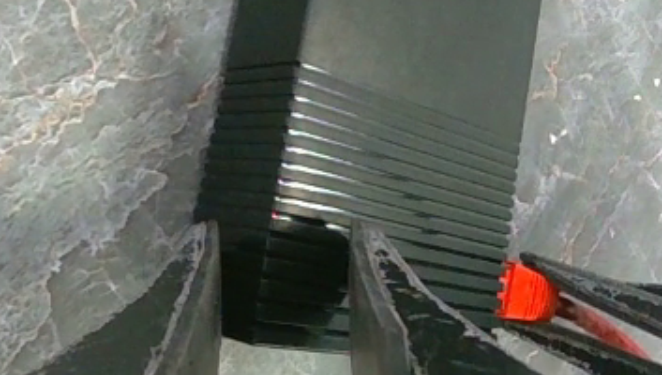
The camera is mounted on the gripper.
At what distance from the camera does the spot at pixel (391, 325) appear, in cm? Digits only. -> 9.8
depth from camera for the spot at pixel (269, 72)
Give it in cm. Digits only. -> 15.2
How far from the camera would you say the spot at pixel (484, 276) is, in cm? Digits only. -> 17.9
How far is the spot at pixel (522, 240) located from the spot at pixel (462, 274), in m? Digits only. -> 0.063
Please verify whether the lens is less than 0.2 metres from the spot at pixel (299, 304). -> yep
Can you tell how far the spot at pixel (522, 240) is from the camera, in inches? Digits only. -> 9.1
